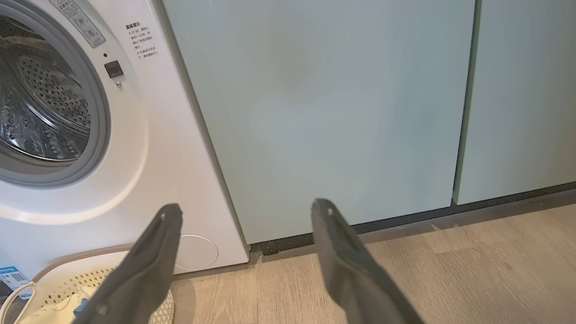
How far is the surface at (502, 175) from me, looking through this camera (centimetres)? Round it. 64 centimetres
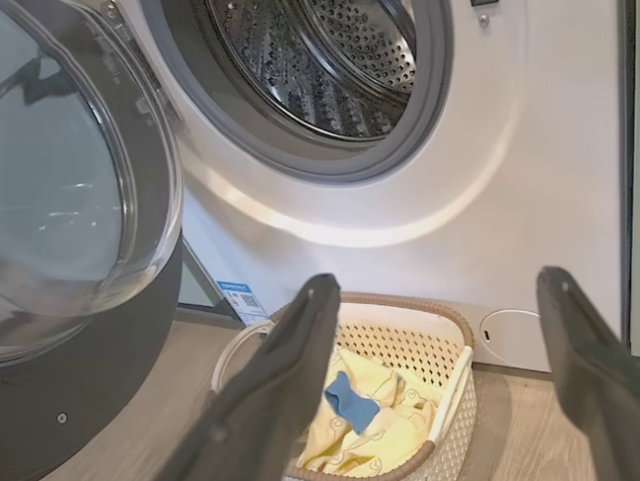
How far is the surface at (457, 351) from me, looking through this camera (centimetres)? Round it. 55 centimetres
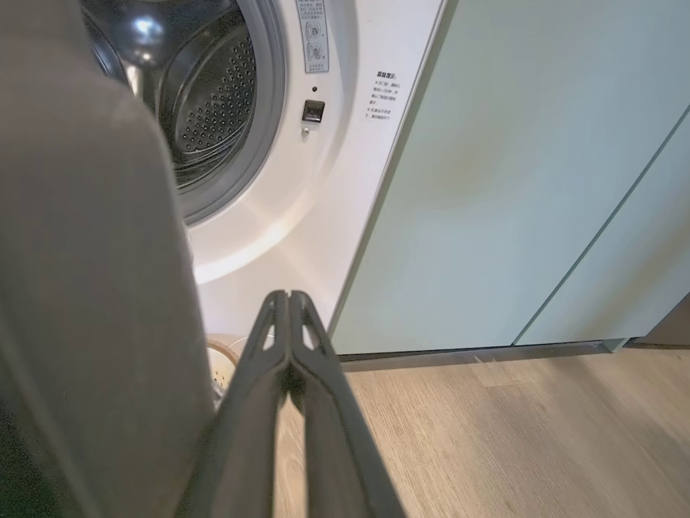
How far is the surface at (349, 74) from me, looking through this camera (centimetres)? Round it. 38 centimetres
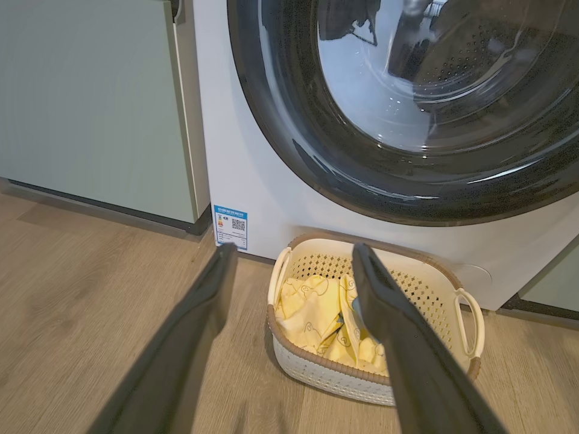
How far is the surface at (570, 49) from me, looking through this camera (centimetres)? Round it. 28 centimetres
